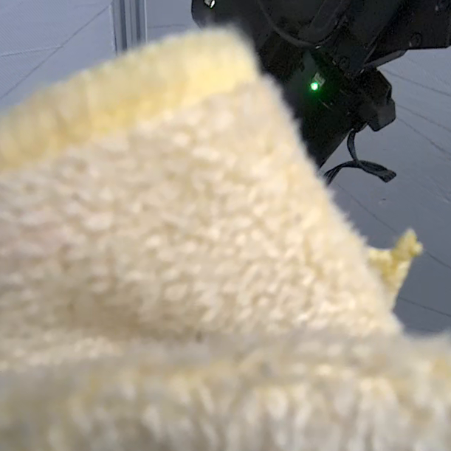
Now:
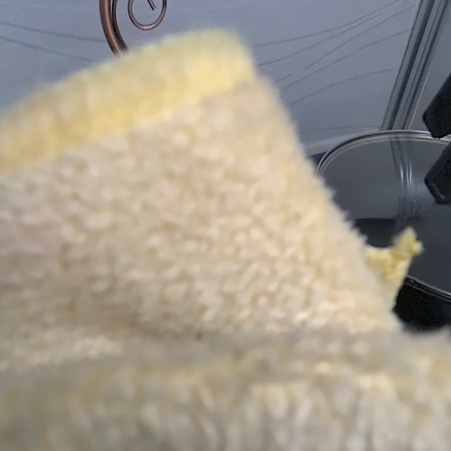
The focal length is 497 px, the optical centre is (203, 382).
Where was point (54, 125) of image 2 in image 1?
moved
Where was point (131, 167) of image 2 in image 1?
moved
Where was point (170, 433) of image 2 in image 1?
moved
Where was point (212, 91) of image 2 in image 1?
moved
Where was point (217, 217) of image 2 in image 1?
moved
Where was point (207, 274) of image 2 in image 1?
moved
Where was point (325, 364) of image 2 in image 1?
moved
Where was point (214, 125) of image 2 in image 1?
moved
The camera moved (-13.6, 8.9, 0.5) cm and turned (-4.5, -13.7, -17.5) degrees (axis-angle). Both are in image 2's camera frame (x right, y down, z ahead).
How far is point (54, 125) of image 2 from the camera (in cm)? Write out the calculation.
In image 1: it moved, so can't triangulate
Estimated depth ~ 6.1 cm
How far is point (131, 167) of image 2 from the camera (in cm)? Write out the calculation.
In image 1: it moved, so can't triangulate
Estimated depth ~ 6.2 cm
